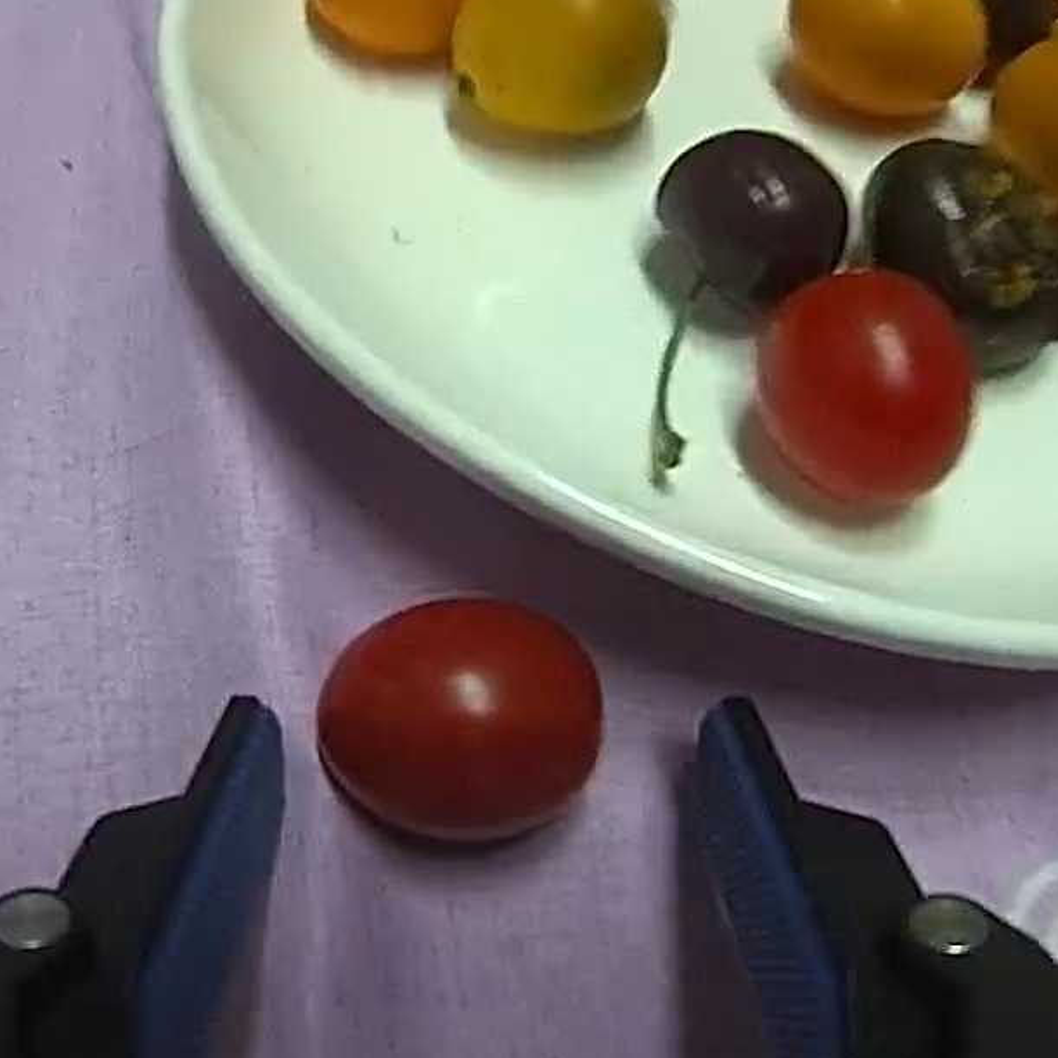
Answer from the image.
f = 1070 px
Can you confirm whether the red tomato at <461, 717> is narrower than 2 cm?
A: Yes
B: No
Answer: B
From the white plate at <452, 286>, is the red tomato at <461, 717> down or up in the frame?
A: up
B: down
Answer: B
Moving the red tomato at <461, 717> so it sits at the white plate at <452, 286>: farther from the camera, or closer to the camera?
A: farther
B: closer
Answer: A
